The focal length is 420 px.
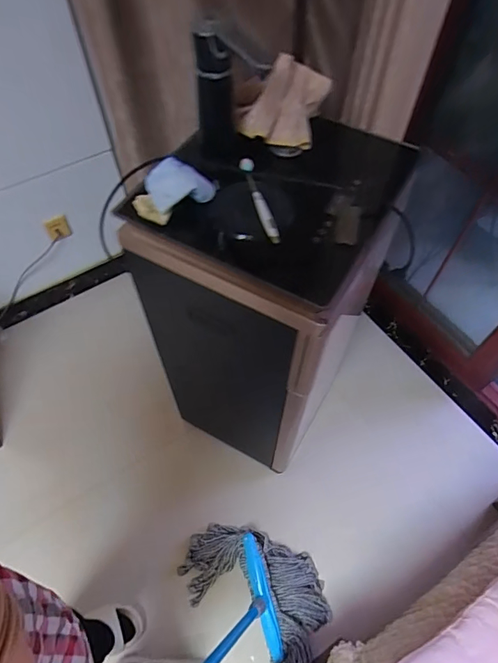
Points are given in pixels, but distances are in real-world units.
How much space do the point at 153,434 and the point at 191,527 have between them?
37.2 cm

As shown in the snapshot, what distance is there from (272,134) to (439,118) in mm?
979

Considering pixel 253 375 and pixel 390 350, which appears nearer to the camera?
pixel 253 375

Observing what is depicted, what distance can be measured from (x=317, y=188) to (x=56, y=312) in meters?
1.270

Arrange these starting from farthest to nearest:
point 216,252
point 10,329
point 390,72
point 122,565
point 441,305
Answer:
point 441,305, point 10,329, point 122,565, point 390,72, point 216,252

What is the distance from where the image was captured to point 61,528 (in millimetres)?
1228

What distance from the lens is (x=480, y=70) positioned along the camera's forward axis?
1287mm

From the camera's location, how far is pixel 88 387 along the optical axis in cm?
156.9

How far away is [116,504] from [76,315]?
74.4 centimetres

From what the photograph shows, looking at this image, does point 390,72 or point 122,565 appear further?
point 122,565

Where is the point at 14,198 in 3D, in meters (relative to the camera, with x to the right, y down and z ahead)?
(-0.704, -0.384, 1.307)

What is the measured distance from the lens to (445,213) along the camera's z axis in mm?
1670

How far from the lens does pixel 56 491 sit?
131.3cm

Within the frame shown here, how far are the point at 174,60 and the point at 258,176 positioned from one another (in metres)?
0.241

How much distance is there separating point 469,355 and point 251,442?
0.834 metres

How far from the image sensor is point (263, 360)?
3.277 ft

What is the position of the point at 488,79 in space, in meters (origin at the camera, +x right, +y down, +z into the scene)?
(0.701, -0.721, 1.312)

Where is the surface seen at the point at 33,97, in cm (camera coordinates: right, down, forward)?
(-56.9, -60.2, 118.0)

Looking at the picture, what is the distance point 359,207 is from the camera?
27.45 inches

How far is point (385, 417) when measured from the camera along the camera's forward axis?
4.618 feet

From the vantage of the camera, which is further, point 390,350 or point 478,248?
point 478,248

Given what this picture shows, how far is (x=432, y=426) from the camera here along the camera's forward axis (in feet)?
4.580

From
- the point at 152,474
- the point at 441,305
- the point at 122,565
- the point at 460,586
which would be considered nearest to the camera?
the point at 460,586
